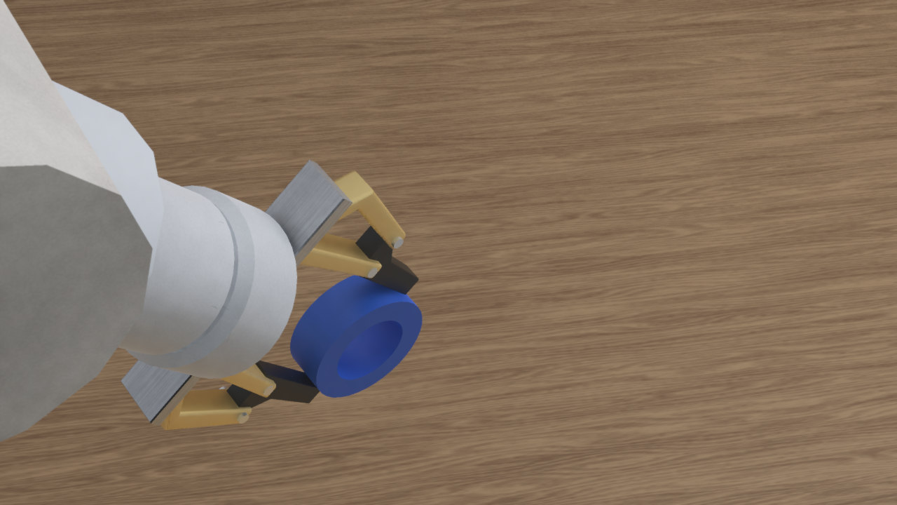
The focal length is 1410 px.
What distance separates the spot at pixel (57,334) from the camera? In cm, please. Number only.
36
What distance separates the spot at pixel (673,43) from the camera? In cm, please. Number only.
218
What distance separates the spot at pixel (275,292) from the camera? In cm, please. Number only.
47
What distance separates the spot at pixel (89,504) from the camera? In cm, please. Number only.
163
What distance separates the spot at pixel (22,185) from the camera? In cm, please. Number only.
31
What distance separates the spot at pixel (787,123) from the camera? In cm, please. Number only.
209
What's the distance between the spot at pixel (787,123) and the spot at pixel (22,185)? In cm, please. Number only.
189
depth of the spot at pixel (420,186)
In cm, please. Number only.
196
